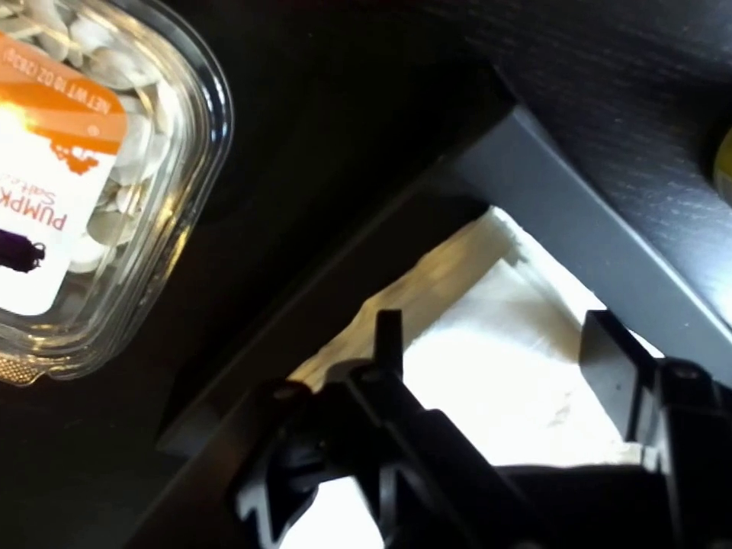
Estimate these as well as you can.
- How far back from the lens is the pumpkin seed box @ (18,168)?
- About 0.163 meters from the camera.
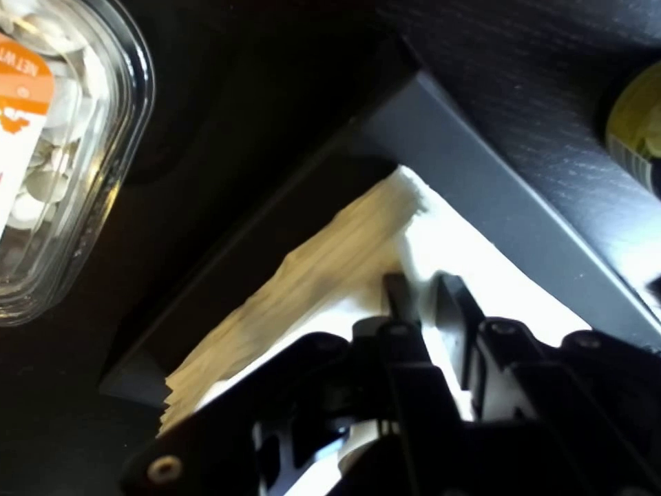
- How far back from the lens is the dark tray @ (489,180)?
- About 0.205 meters from the camera.
